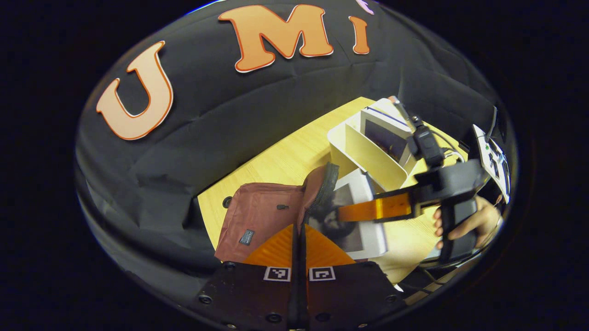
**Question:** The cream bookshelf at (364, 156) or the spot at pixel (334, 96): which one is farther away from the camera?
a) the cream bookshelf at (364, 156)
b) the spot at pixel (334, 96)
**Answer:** b) the spot at pixel (334, 96)

